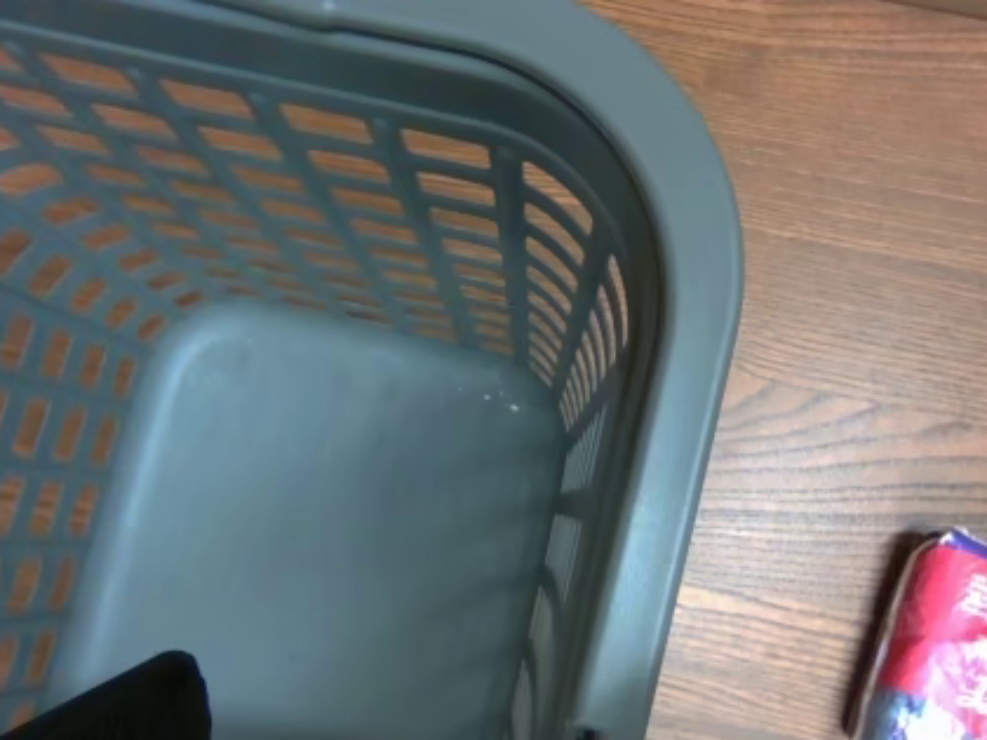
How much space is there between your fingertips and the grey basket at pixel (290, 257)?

29.3 centimetres, roughly.

